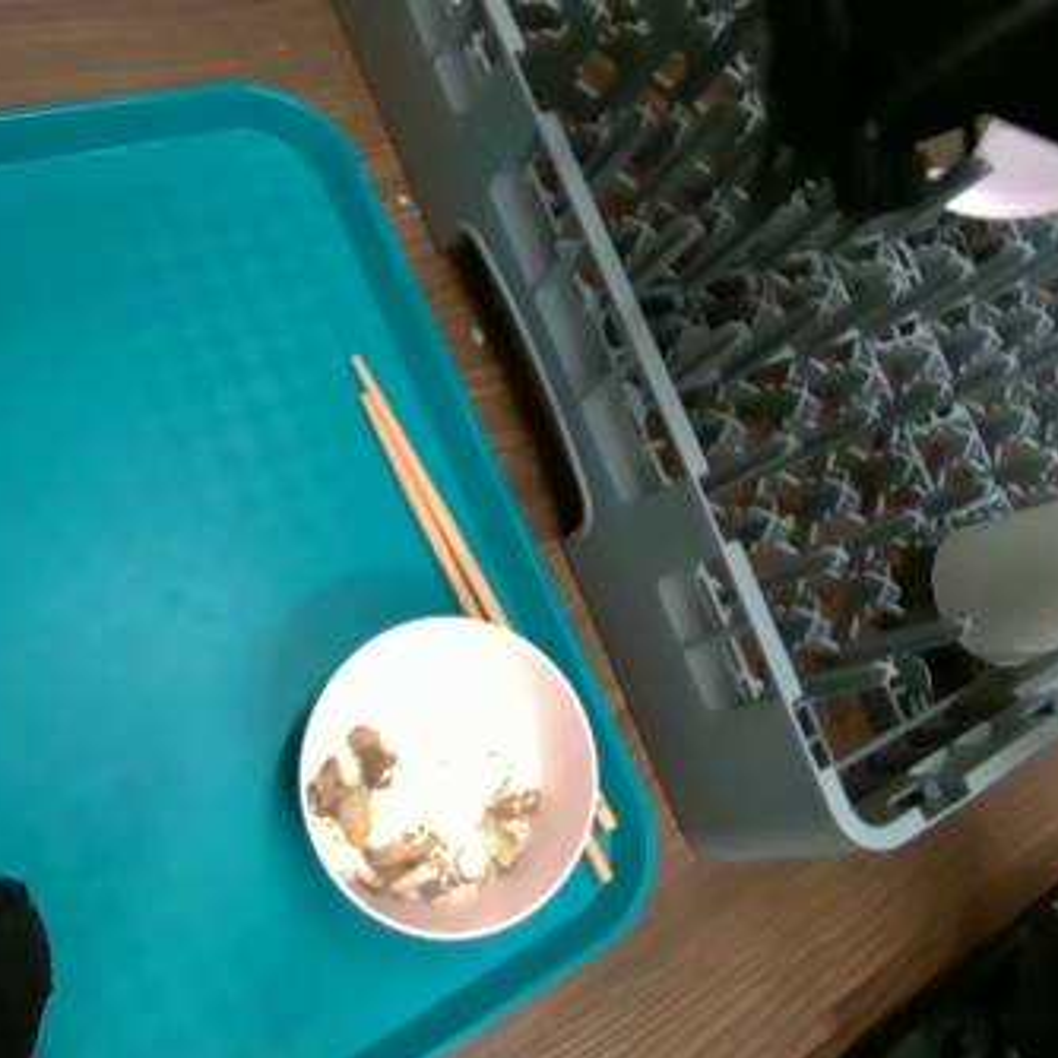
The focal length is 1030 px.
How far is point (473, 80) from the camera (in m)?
0.438
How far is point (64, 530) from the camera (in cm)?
39.6
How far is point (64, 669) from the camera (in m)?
0.384
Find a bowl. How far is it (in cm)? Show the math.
Pixel: (457, 692)
Endpoints: (299, 779), (597, 779)
Apparent span = 597 - 299 = 298 px
True span ≈ 11.8 cm
Distance from the camera = focal length * true span / apparent span = 1030 * 11.8 / 298 = 40.8 cm
